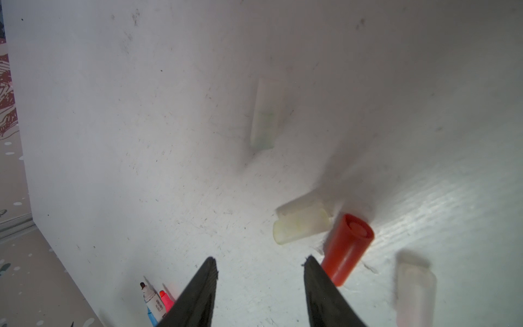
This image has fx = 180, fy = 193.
What forward distance along the tool axis separates the fingertips from the red cap @ column 347, row 246? 0.8 centimeters.
how much further does the gripper need to advance to be level with the whitish cap @ column 301, row 226 3.1 centimeters.
sideways move needed to align with the whitish cap @ column 301, row 226? 2.7 centimeters to the right.
Gripper needs to face the red cap @ column 347, row 246. What's the shift across and up/down? 4.7 centimeters to the right and 0.4 centimeters up.
